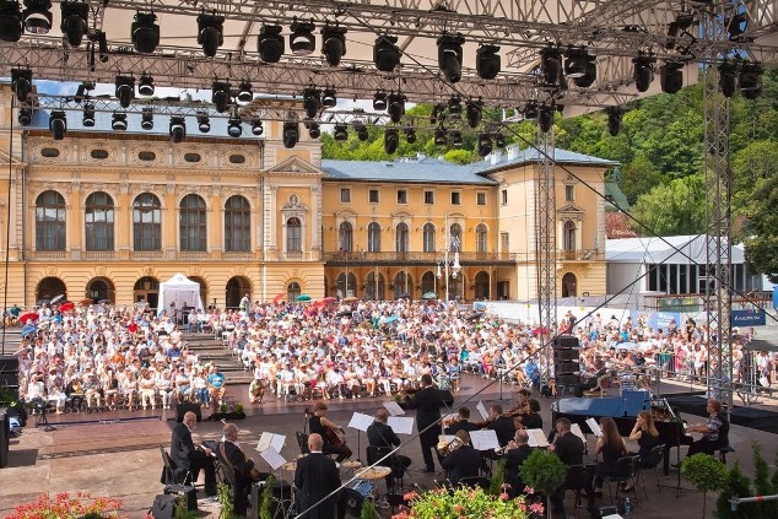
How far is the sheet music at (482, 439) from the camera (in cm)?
881.2
